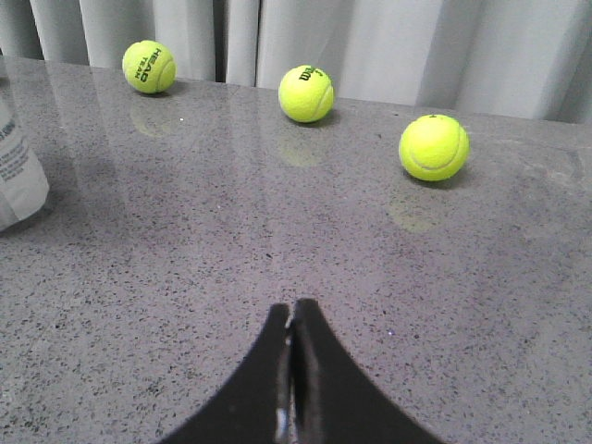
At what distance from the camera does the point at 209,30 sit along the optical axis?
648mm

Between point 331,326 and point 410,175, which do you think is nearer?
point 331,326

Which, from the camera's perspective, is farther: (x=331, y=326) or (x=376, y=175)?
(x=376, y=175)

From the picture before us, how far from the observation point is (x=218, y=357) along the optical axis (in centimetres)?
28.3

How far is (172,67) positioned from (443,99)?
38.1cm

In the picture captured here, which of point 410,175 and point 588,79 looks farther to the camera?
point 588,79

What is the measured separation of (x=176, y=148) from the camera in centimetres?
50.2

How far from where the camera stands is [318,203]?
430mm

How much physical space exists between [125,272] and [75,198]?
0.117m

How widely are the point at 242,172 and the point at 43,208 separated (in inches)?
7.17

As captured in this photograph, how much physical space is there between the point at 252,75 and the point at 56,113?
264 mm

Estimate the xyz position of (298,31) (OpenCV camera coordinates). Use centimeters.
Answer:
(0.7, -24.4, 62.2)

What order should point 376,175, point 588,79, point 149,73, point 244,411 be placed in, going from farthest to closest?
1. point 588,79
2. point 149,73
3. point 376,175
4. point 244,411

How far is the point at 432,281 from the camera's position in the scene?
0.351 metres

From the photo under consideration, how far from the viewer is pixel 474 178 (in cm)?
49.0

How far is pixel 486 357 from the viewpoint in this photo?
29.6cm

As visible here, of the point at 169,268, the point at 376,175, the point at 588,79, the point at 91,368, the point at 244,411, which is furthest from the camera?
the point at 588,79

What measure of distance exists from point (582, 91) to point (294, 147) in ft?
1.433

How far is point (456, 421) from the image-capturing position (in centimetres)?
25.9

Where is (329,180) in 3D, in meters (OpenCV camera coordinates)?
(0.038, -0.031, 0.465)

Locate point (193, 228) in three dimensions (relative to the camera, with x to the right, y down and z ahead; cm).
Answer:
(-8.4, 1.4, 38.7)

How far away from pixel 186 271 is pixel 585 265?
1.061ft

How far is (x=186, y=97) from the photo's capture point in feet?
2.038
